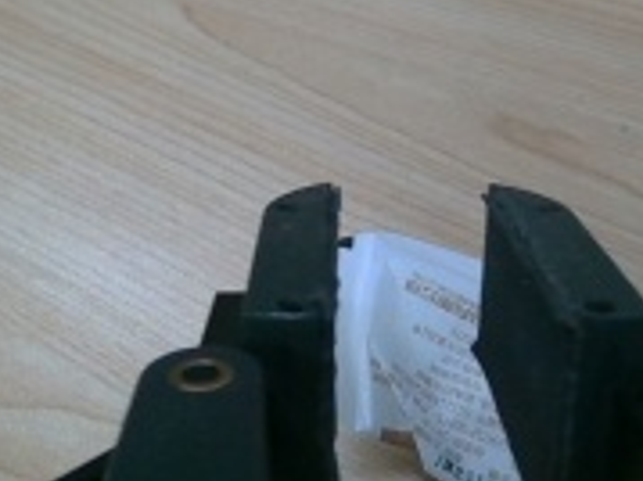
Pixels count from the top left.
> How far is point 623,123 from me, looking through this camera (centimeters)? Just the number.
17.6
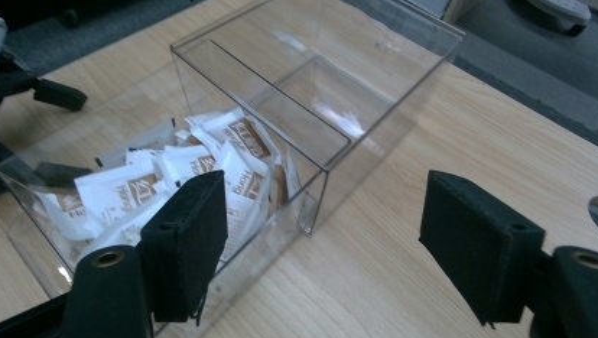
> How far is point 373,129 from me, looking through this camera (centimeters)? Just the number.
20.5
